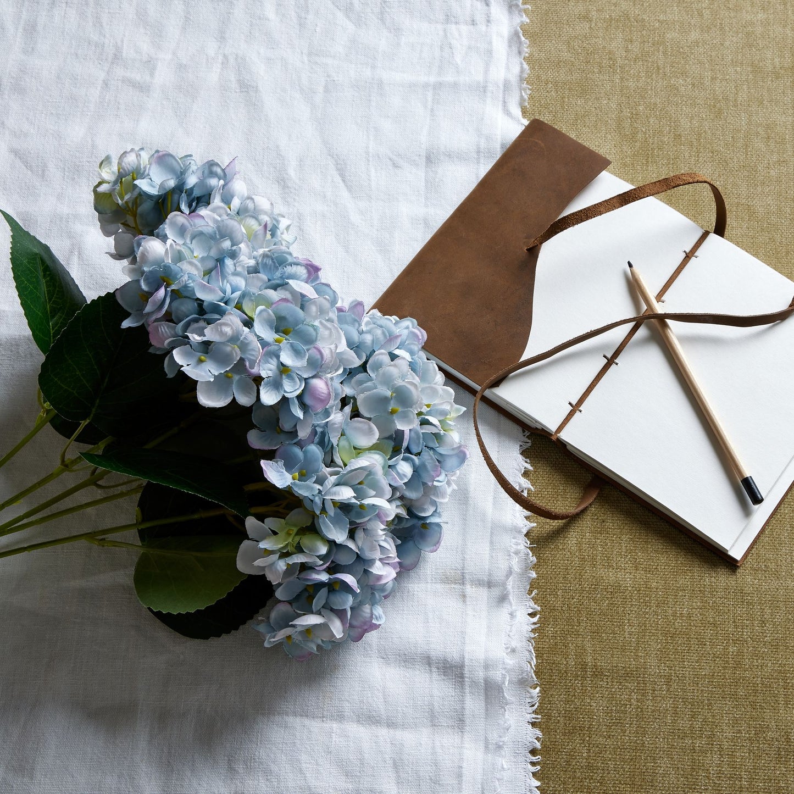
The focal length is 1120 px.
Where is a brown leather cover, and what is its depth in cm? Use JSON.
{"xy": [493, 255], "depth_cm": 79.7}
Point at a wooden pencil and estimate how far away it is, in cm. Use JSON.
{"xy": [695, 388], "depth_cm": 76.0}
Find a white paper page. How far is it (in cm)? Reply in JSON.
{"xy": [590, 295], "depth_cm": 78.7}
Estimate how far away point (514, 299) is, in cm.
78.5
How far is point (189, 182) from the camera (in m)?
0.598
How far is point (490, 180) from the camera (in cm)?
81.7
